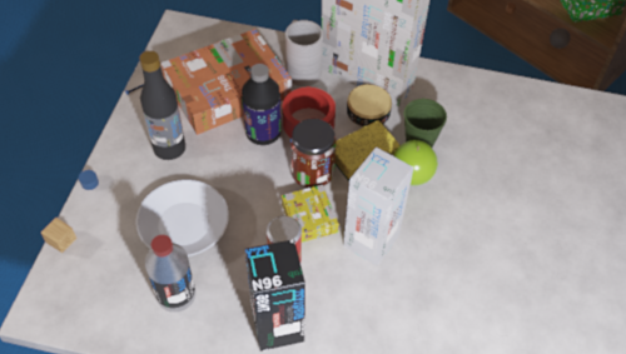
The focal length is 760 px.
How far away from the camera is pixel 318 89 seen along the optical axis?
4.656ft

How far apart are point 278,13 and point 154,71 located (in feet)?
4.67

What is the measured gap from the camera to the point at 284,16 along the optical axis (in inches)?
101.03

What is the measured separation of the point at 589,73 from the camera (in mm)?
2422

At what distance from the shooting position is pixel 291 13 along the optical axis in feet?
8.46

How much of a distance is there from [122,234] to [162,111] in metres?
0.22

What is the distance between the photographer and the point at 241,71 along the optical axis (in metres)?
1.43

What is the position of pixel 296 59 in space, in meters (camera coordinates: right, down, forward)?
(-0.032, -0.222, 1.431)

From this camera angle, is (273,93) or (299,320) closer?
(299,320)

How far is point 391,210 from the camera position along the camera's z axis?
114.4 cm

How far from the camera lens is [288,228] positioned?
114.0cm

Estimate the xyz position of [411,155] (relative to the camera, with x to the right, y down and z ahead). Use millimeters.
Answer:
(169, -37, 1301)

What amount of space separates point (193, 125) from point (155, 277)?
37.7cm

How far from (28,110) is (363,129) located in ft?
4.34

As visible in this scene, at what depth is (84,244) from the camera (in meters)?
1.27
